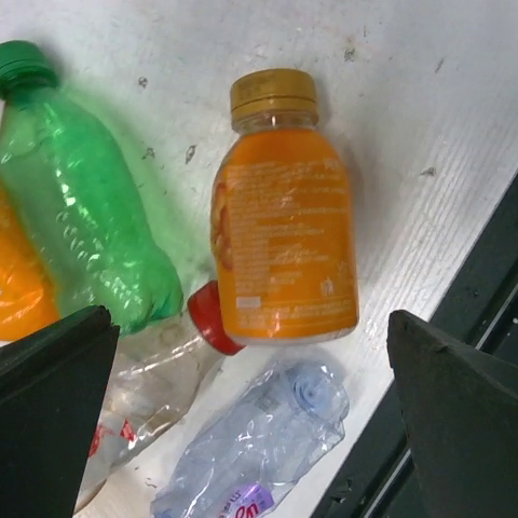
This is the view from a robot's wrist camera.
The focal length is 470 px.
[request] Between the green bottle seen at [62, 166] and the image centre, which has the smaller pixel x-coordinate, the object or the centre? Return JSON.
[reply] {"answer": "the object"}
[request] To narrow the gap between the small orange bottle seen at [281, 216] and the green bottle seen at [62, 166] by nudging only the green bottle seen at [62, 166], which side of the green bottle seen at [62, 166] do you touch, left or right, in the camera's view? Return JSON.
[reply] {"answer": "left"}
